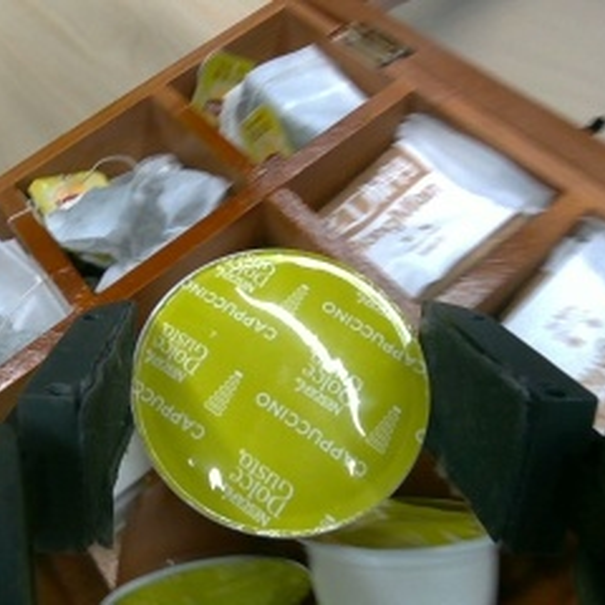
Prompt: Determine whether the lid @ (x=283, y=386) is wider than 2 cm.
Response: Yes

Prompt: the depth at the lid @ (x=283, y=386)? Report lengths in cm. Number only.
Response: 8.5

